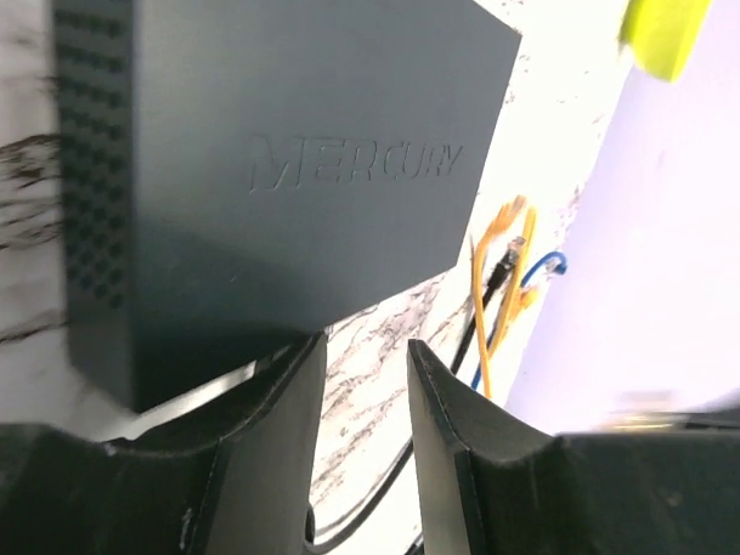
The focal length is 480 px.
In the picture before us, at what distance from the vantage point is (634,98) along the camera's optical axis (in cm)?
59.8

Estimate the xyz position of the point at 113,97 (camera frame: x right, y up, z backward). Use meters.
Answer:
(-0.039, 0.028, -0.074)

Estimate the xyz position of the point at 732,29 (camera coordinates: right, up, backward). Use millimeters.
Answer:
(415, 284, -539)

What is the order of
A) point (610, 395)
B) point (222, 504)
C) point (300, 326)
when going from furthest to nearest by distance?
1. point (610, 395)
2. point (300, 326)
3. point (222, 504)

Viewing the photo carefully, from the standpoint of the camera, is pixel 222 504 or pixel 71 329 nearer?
pixel 222 504

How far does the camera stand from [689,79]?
0.566 meters

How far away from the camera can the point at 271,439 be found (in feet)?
0.295

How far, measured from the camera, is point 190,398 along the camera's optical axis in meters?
0.138

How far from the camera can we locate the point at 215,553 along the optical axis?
65 millimetres

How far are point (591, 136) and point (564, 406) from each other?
406 mm

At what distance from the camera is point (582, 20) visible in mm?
332

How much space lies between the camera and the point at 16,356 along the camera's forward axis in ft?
0.312

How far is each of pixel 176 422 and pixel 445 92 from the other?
12.2 centimetres

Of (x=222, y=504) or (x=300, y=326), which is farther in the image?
(x=300, y=326)

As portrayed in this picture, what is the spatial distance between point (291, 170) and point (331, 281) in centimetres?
3.9

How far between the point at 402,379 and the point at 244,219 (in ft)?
0.695

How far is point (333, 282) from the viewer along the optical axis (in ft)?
0.447

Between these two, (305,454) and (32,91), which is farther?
(305,454)

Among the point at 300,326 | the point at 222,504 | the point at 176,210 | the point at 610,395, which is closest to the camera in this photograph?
the point at 222,504

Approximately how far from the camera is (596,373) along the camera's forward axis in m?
0.680

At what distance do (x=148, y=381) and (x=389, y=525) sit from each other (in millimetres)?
365

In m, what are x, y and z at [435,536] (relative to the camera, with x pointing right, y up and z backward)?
(0.011, -0.042, -0.076)

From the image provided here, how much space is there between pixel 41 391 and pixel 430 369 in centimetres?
8.4
